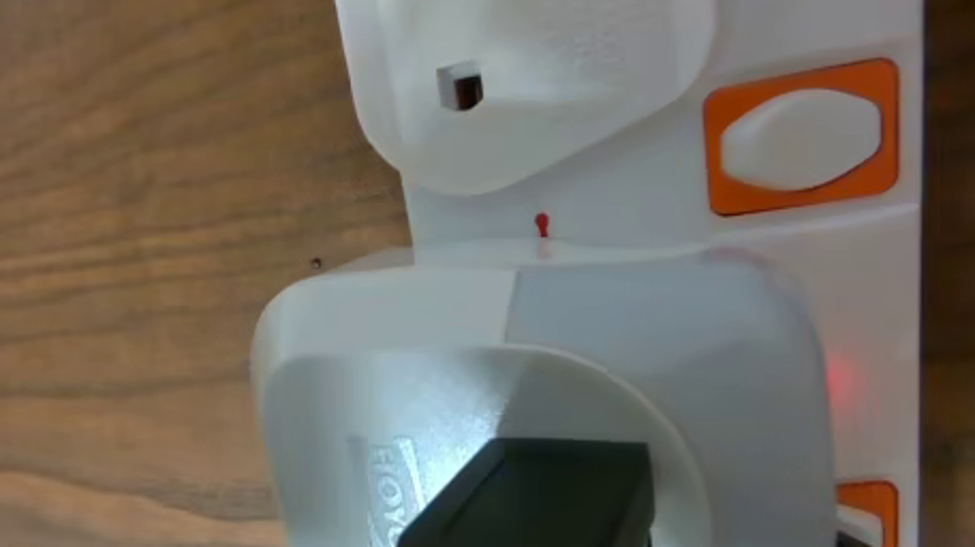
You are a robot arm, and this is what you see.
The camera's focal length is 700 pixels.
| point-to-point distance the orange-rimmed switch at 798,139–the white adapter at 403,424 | 57 millimeters |
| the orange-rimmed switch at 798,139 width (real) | 21 millimeters |
